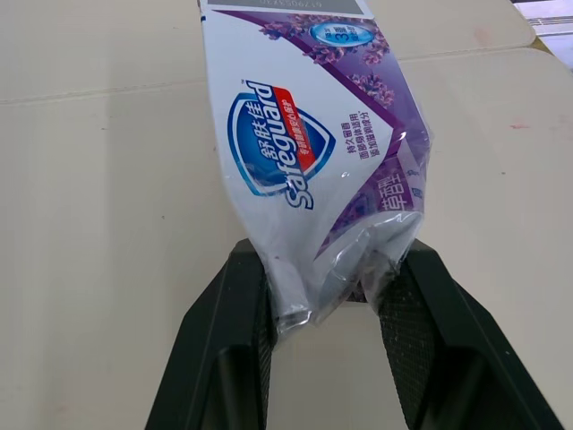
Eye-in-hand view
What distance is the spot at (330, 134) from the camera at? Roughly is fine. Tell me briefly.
9 cm.

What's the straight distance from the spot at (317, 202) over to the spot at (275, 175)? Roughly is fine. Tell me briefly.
About 1 cm apart.

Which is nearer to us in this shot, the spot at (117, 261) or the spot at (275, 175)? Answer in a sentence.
The spot at (275, 175) is closest.

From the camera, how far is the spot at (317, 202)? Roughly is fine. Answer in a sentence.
I'd estimate 8 cm.

